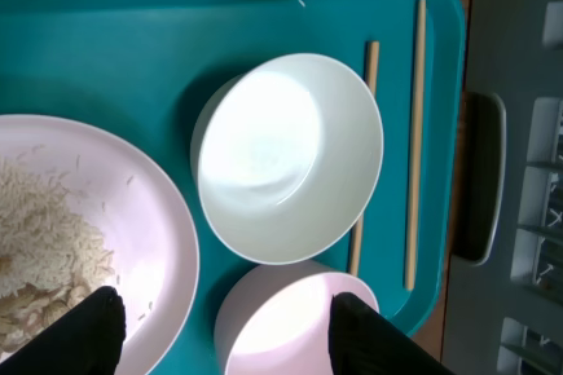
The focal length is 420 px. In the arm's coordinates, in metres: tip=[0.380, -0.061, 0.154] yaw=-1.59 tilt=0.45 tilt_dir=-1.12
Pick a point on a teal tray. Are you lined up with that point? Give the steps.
Teal tray: pixel (106, 51)
Spot straight below the gripper: (116, 156)
Error right in the image ≈ -0.001 m
Error up in the image ≈ 0.055 m
Image right, in the arm's axes = (cos(yaw), sin(yaw)) = (cos(-1.59), sin(-1.59)) = (-0.019, -1.000)
Image up, in the arm's axes = (-sin(yaw), cos(yaw)) = (1.000, -0.019)
Move = error right · image right + error up · image up = -0.001 · (-0.019, -1.000) + 0.055 · (1.000, -0.019) = (0.055, 0.000) m
Goal = tip + move = (0.380, -0.061) + (0.055, 0.000) = (0.435, -0.061) m
Distance to move = √(0.055² + 0.000²) = 0.055 m
Lined up (within 0.02 m)? 0.055 ≥ 0.02, so no
